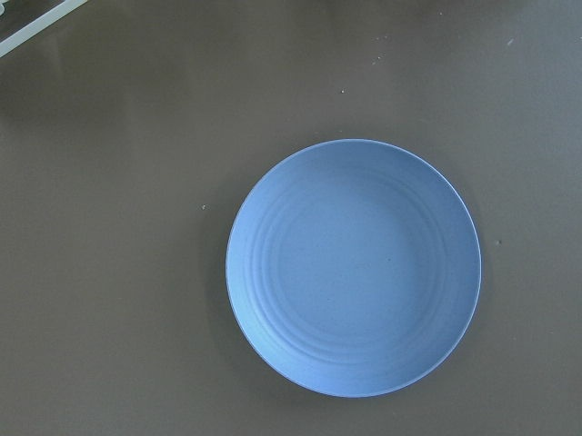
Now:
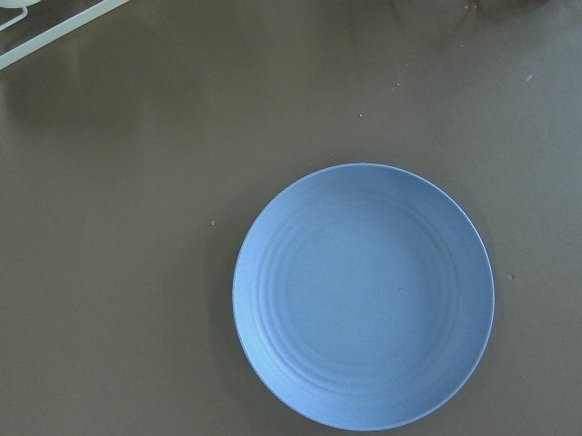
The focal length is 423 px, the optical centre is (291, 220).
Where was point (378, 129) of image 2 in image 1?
[361, 104]
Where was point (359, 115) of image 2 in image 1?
[341, 91]
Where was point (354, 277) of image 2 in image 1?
[344, 251]
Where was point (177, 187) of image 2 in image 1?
[166, 174]
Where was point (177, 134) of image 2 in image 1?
[162, 122]
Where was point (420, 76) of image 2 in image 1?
[400, 48]
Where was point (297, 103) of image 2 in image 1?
[279, 82]
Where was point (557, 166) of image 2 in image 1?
[541, 130]
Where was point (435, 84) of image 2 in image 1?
[415, 55]
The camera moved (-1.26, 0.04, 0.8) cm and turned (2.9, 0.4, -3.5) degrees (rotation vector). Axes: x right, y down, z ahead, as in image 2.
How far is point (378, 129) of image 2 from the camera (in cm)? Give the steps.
Same point in image 1: (361, 104)
Lens distortion: small
With the camera's turn undone = (361, 104) rotated by (-2.9, -0.4, 3.5) degrees = (363, 131)
Parallax in x = 363 − 378 = -15 px
Pixels from centre = 363 − 291 = 72 px
Depth = (focal length × move right − pixels from centre × move ahead) ÷ parallax = (423 × (-1.26) − 72 × 0.8) ÷ (-15) = (-532.98 − 57.6) ÷ (-15) = -590.58 ÷ (-15) = 39.4 cm
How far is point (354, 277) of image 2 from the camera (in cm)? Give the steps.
Same point in image 1: (344, 251)
Lens distortion: small
With the camera's turn undone = (344, 251) rotated by (-2.9, -0.4, 3.5) degrees = (339, 276)
Parallax in x = 339 − 354 = -15 px
Pixels from centre = 339 − 291 = 48 px
Depth = (focal length × move right − pixels from centre × move ahead) ÷ parallax = (423 × (-1.26) − 48 × 0.8) ÷ (-15) = (-532.98 − 38.4) ÷ (-15) = -571.38 ÷ (-15) = 38.1 cm
